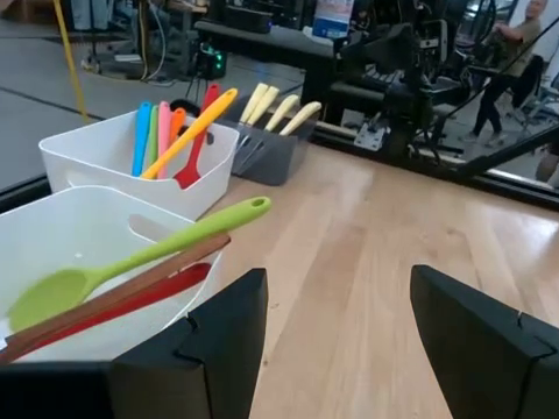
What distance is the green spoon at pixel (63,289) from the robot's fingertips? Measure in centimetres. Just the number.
24.4

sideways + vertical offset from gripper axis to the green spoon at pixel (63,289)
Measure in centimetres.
18.2 to the left / 8.8 down

